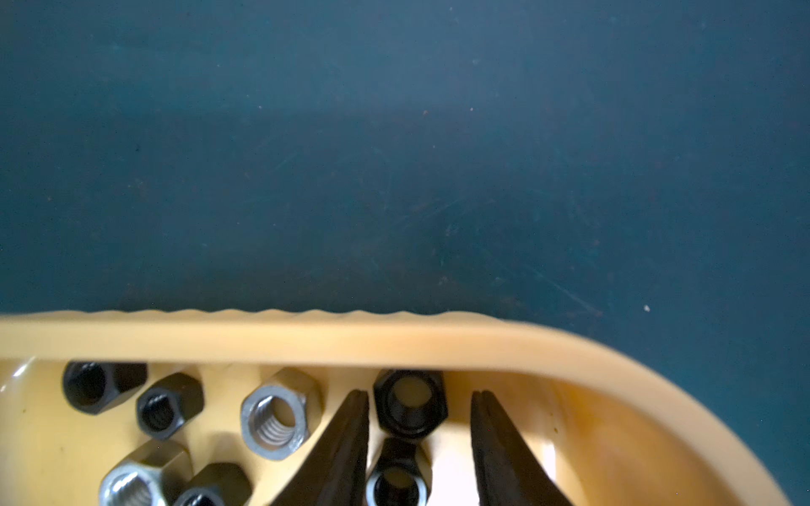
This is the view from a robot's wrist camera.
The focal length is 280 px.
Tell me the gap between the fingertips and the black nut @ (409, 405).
~0.6 centimeters
